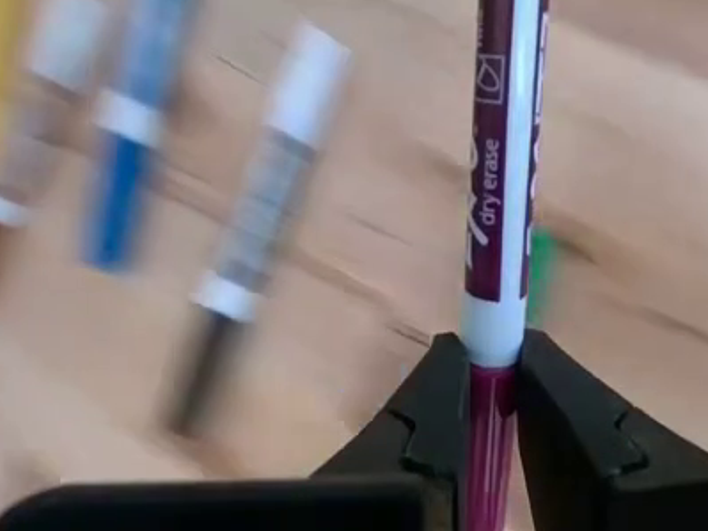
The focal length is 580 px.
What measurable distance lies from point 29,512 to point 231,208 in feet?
0.530

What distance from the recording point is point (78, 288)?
0.230 m

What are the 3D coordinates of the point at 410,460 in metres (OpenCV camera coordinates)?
(0.006, 0.021, 0.062)

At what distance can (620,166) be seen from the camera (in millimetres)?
141

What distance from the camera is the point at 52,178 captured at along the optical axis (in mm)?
230

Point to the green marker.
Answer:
(542, 276)

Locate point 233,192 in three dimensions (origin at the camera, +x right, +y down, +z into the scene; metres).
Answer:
(-0.038, -0.024, 0.195)

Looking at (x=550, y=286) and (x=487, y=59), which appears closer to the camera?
(x=487, y=59)

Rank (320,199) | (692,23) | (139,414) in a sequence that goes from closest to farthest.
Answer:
(692,23), (320,199), (139,414)

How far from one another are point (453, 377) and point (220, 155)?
0.137 m

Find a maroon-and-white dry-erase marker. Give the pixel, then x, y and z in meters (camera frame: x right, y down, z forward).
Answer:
(504,150), at (0.021, -0.016, 0.077)

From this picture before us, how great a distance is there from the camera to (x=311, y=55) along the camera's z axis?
0.176 m

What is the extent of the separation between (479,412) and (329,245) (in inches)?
3.93

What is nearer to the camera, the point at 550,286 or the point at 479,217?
the point at 479,217

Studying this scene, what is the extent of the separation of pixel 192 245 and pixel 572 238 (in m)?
0.126

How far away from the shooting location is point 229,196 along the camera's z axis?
19.6 cm

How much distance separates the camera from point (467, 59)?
156mm

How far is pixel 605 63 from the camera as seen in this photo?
140mm

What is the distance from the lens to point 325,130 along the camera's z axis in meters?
0.178
